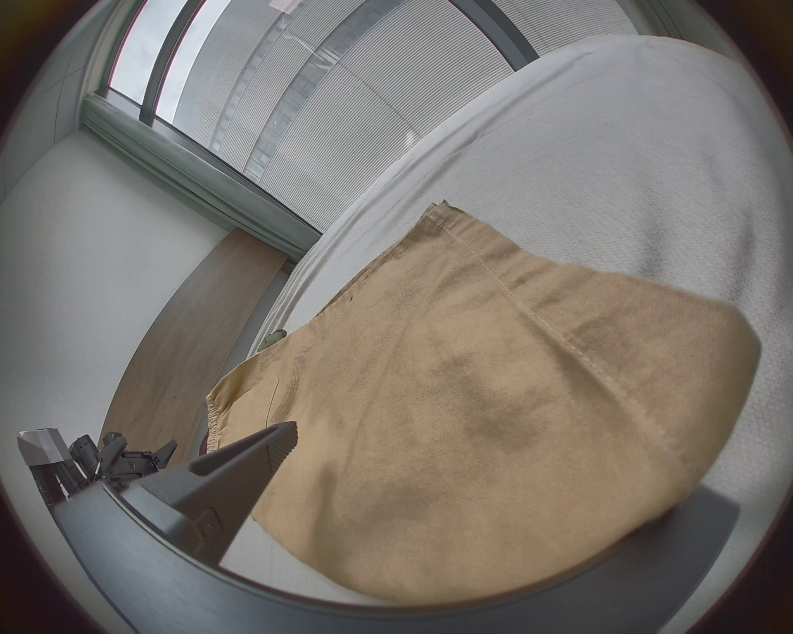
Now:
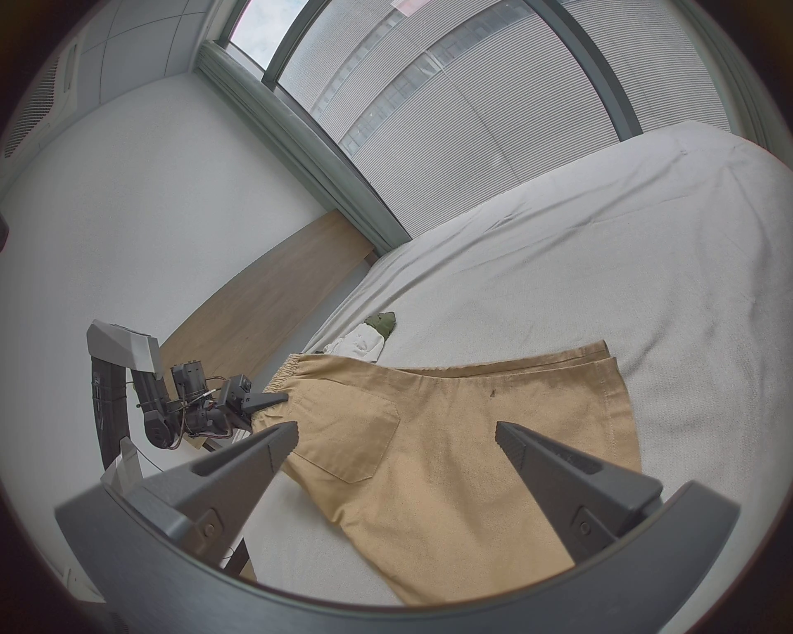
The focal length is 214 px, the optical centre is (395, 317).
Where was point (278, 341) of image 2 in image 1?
[208, 390]
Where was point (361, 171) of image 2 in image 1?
[253, 181]
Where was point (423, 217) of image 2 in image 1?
[334, 211]
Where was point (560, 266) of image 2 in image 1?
[439, 200]
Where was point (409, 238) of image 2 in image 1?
[320, 235]
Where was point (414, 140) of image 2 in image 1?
[296, 131]
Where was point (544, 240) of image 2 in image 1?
[423, 181]
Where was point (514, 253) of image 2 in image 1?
[391, 210]
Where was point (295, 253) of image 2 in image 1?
[202, 288]
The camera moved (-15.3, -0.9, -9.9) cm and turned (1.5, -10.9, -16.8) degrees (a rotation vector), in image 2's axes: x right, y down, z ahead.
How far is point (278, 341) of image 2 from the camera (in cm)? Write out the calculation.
Match in image 1: (208, 390)
Lens distortion: too large to triangulate
Estimated depth ≈ 93.5 cm
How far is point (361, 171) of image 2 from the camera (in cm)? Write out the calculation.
Match in image 1: (253, 181)
Lens distortion: too large to triangulate
Estimated depth ≈ 123.1 cm
